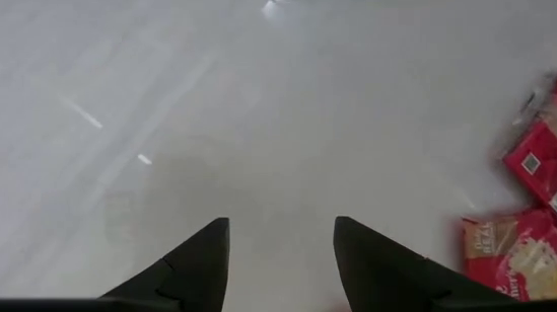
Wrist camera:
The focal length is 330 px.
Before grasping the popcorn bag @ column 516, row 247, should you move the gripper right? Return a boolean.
true

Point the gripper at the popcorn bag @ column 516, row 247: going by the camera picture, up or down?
down

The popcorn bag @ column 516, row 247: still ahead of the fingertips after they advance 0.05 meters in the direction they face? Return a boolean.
true

